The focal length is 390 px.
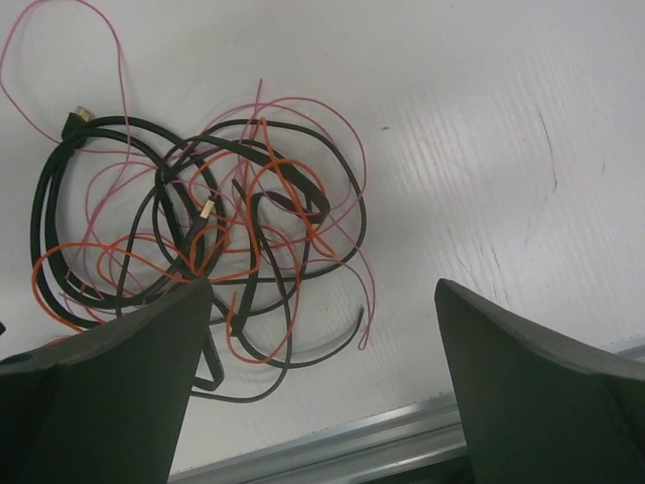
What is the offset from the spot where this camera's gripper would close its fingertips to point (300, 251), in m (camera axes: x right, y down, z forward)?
(-0.014, -0.015, 0.111)

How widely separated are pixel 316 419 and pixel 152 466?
7.93 inches

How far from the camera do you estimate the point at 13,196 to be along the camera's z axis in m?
0.279

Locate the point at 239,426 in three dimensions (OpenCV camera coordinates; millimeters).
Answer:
(-64, 135, 295)

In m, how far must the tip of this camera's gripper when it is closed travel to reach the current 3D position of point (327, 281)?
0.114

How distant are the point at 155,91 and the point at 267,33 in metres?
0.081

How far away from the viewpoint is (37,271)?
268 millimetres

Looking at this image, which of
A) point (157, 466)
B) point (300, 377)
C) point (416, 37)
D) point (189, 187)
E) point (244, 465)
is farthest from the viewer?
point (244, 465)

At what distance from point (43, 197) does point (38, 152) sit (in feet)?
0.109

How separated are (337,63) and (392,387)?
21.6cm

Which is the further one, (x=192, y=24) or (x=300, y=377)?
(x=300, y=377)

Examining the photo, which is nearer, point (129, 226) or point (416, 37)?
point (416, 37)

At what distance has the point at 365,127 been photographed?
0.241 m

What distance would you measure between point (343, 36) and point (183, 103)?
108 millimetres

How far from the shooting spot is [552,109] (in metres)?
0.227

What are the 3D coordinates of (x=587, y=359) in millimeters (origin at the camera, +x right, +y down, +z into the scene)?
(51, 22, 75)

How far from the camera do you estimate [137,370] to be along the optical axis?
93mm

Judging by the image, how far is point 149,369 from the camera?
9.9 cm

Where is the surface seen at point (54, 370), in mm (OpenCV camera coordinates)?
(-47, 21, 68)

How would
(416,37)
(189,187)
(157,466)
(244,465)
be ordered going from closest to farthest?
1. (157,466)
2. (416,37)
3. (189,187)
4. (244,465)

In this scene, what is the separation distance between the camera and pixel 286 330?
27.2cm

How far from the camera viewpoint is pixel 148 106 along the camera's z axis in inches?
10.02

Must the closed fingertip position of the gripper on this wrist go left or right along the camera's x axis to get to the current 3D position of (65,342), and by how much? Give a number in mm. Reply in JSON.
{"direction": "left", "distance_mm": 57}

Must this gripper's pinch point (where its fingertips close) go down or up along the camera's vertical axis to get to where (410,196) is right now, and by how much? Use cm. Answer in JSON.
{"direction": "up", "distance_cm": 5.0}

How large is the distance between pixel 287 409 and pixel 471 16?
0.282 meters

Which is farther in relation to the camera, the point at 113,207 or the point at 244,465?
the point at 244,465

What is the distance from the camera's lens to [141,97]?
10.00 inches
